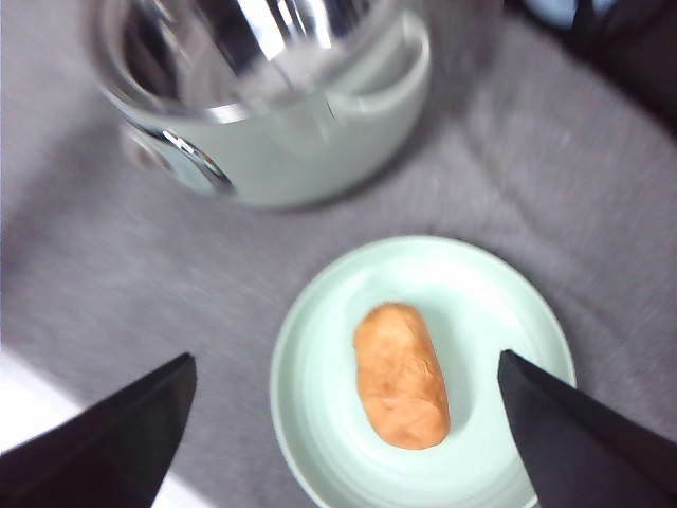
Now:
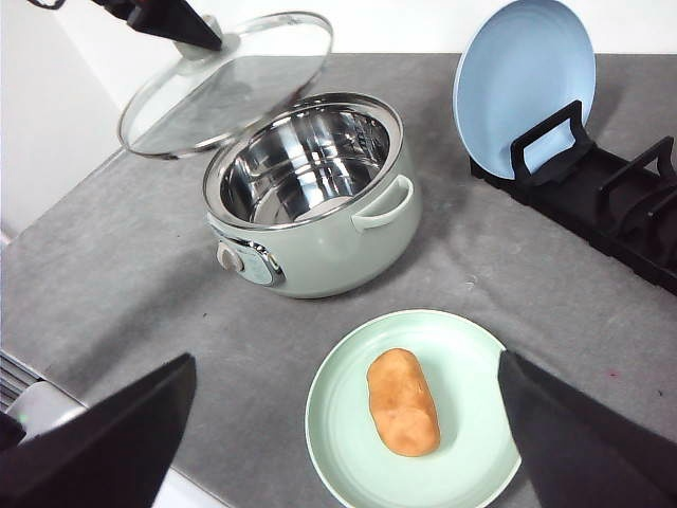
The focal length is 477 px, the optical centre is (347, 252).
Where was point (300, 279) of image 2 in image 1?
[256, 188]
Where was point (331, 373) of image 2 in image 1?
[304, 322]
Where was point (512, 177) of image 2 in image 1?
[571, 20]
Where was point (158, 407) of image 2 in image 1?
on the gripper
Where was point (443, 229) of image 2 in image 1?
[459, 100]
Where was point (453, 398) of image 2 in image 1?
[467, 362]
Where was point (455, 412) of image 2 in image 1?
[469, 381]
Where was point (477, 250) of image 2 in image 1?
[508, 138]
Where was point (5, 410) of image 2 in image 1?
out of view
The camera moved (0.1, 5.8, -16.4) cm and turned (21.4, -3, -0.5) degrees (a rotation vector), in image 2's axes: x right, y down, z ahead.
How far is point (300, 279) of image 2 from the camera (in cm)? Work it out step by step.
Same point in image 1: (256, 188)
Lens distortion: small
Corrected for the turn = (256, 188) rotated by (-21.4, 3, 0.5) degrees = (280, 368)
Shift in y = 368 - 279 = 89 px
Pixels from centre = 368 - 252 = 116 px
Depth = (focal length × move down - pixels from centre × move ahead) / shift = (477 × 5.8 - 116 × (-16.4)) / 89 = (2766.6 - (-1902.4)) / 89 = 4669 / 89 = 52.5 cm
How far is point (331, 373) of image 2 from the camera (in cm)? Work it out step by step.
Same point in image 1: (304, 322)
Lens distortion: small
Corrected for the turn = (304, 322) rotated by (-21.4, 3, 0.5) degrees = (324, 524)
Shift in y = 524 - 373 = 151 px
Pixels from centre = 524 - 252 = 272 px
Depth = (focal length × move down - pixels from centre × move ahead) / shift = (477 × 5.8 - 272 × (-16.4)) / 151 = (2766.6 - (-4460.8)) / 151 = 7227.4 / 151 = 47.9 cm
